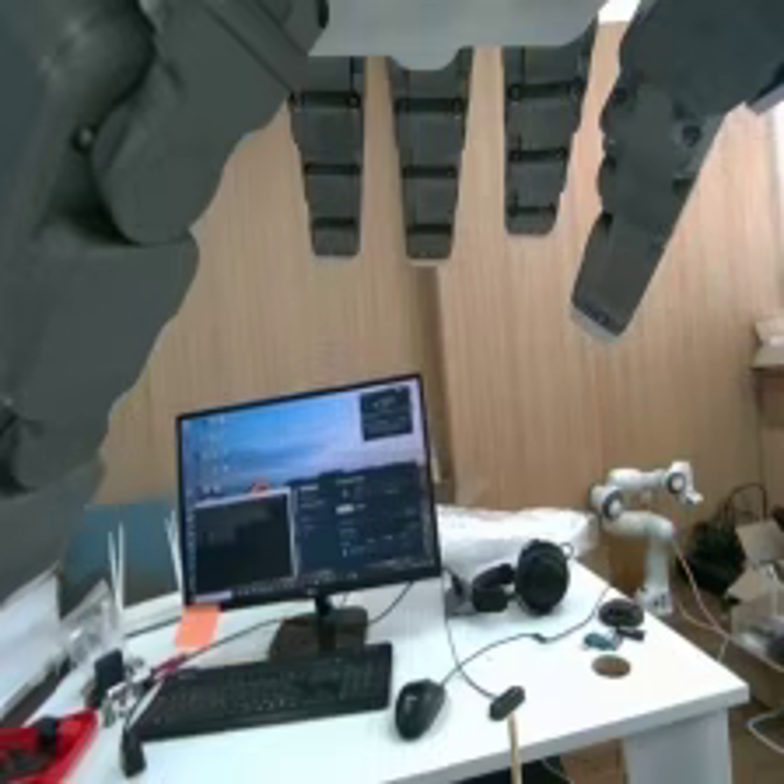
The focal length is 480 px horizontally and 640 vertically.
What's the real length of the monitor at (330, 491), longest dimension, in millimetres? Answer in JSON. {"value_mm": 535}
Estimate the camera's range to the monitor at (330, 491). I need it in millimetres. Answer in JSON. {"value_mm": 1009}
